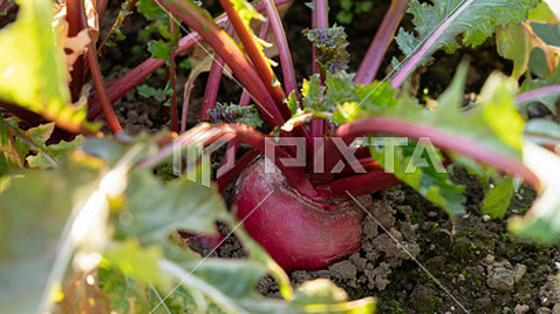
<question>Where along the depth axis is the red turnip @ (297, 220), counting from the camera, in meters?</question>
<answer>0.630 meters</answer>
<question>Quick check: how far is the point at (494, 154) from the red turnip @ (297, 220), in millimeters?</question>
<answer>220 millimeters</answer>
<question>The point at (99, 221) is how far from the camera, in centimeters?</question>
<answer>43.5 centimeters</answer>
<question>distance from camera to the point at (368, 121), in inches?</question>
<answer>19.7 inches</answer>
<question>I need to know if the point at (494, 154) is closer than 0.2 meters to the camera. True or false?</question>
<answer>False</answer>
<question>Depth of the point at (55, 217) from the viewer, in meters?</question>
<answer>0.443 meters</answer>
